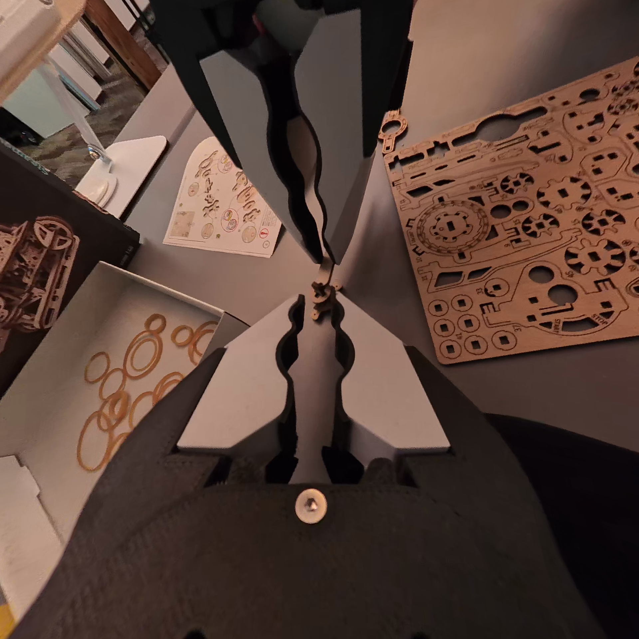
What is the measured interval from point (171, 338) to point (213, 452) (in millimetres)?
181

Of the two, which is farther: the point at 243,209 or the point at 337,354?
the point at 243,209

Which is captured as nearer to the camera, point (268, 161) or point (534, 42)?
point (268, 161)

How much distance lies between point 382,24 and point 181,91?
0.483 m

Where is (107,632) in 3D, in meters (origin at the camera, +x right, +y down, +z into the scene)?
(-0.030, 0.044, 0.037)

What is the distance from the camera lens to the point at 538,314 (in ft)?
0.434

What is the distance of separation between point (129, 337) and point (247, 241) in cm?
13.5

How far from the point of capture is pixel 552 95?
174 mm

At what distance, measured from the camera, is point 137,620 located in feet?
0.126

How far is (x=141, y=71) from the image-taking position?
7.246 ft

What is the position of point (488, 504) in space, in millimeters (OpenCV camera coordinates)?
(34, 37, 54)

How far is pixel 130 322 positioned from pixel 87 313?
42mm

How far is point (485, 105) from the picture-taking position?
193mm

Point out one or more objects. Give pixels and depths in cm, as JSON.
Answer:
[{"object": "dark model box", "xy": [34, 259], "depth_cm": 21.9}, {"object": "laser-cut wooden parts sheet", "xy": [519, 242], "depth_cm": 14.8}, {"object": "small cross-shaped wooden hub", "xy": [319, 301], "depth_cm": 16.8}, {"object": "instruction sheet", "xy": [221, 207], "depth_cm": 24.9}]

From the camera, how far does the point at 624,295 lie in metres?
0.123

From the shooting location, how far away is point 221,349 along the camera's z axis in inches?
3.72

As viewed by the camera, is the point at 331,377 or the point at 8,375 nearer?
the point at 331,377

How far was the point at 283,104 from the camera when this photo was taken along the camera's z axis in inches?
4.55
